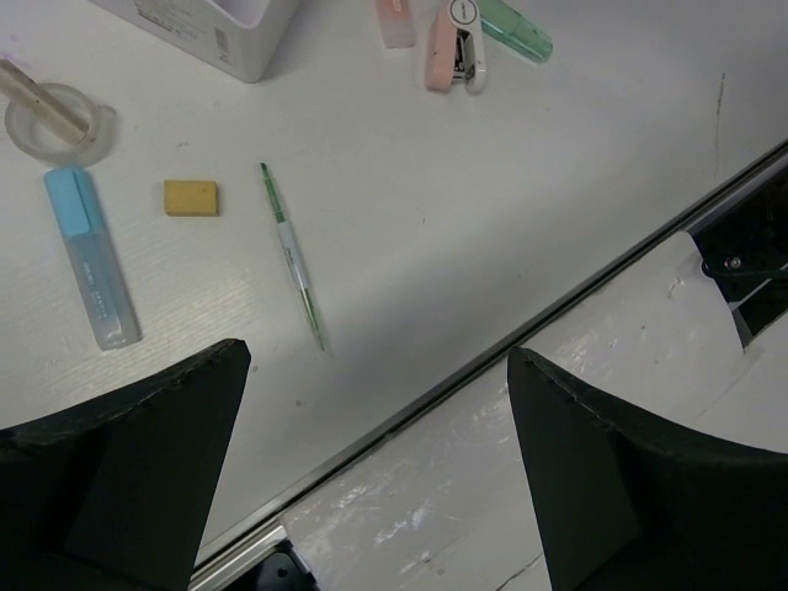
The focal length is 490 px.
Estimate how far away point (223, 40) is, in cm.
29.3
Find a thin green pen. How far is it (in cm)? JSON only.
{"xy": [293, 257], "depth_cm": 33.9}
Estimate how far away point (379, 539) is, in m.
0.341
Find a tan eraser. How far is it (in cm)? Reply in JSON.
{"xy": [187, 197], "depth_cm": 31.5}
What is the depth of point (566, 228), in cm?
39.5
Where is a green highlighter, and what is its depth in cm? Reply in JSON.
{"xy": [505, 24], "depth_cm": 37.8}
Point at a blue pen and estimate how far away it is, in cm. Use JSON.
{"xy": [69, 187], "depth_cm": 29.5}
